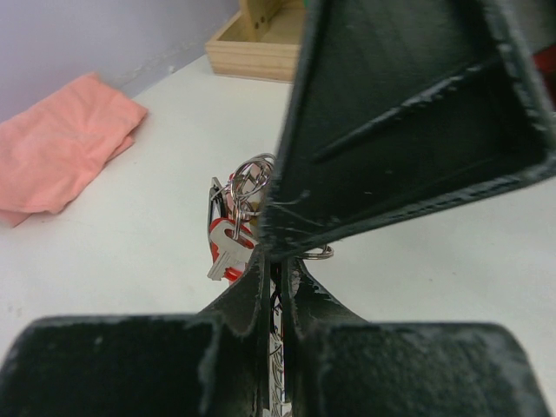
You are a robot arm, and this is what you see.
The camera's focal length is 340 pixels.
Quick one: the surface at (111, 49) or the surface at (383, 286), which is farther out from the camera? The surface at (111, 49)
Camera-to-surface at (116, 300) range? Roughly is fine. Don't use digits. Three hundred twenty-five millimetres
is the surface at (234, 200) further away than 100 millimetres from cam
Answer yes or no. Yes
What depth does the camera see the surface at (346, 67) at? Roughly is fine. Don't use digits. Seventy-four millimetres
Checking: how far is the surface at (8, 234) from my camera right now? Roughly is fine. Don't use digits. Four hundred nine millimetres
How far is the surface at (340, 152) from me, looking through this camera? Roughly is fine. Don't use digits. Eighty-two millimetres
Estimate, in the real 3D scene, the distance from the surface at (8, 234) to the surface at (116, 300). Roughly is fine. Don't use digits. Two hundred two millimetres
